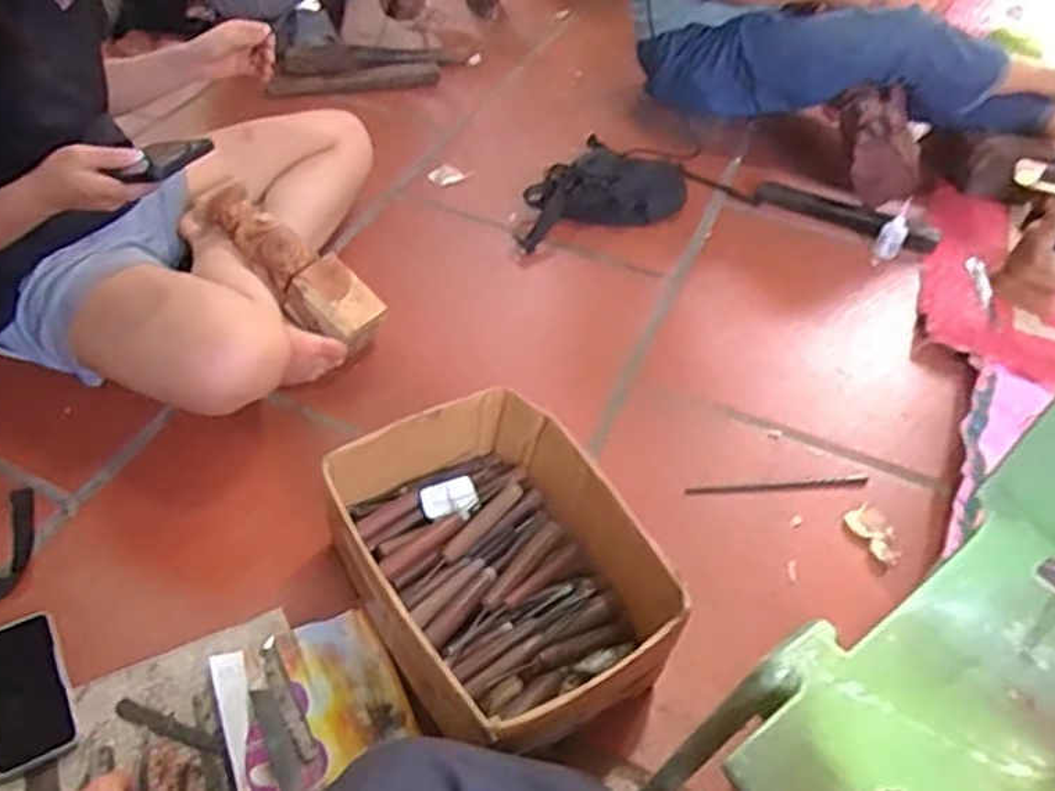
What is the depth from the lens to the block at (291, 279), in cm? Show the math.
Edge pixels: (207, 192), (369, 345)
Real size across the line of sight: about 30.9 cm
Apparent size = sqrt((369 - 207)^2 + (345 - 192)^2) = 223 px
Focal length: about 830 px
Distance from the camera = focal length * real size / apparent size = 830 * 30.9 / 223 = 115.0 cm
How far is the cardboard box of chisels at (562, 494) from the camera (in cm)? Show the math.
Edge pixels: (411, 413), (593, 720)
Real size across the line of sight: about 35.4 cm
Apparent size = sqrt((593 - 411)^2 + (720 - 413)^2) = 357 px
Distance from the camera = focal length * real size / apparent size = 830 * 35.4 / 357 = 82.3 cm
